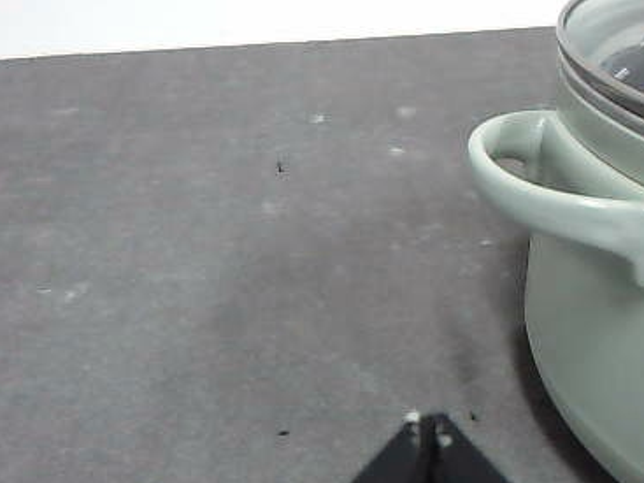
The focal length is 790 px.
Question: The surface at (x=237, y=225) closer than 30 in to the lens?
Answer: Yes

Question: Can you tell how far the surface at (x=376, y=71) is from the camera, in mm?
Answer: 666

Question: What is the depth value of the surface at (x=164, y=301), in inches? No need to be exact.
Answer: 15

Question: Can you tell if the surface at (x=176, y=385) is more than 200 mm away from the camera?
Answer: Yes

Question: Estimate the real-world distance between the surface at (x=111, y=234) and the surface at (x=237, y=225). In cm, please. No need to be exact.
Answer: 7

